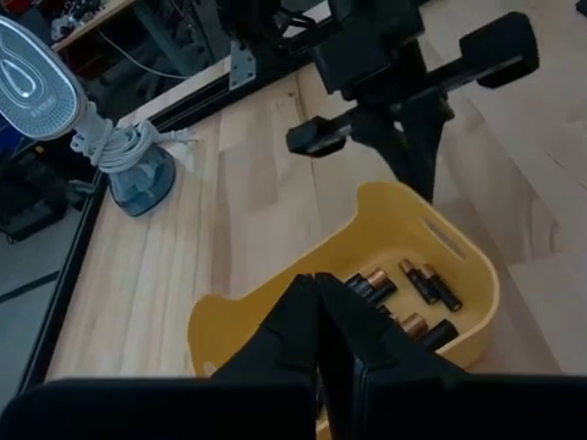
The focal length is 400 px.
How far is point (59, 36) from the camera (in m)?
2.437
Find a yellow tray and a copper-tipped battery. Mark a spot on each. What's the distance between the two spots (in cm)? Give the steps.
Yellow tray: pixel (398, 230), depth ≈ 33.8 cm
Copper-tipped battery: pixel (438, 285), depth ≈ 30.5 cm
Difference in the image plane ≈ 4.7 cm
Depth difference = 33.8 − 30.5 = 3.3 cm
Straight-line distance = √(difference in the image plane² + depth difference²) = √(4.7² + 3.3²) = 5.7 cm
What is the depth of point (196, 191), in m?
0.569
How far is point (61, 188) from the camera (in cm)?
266.3
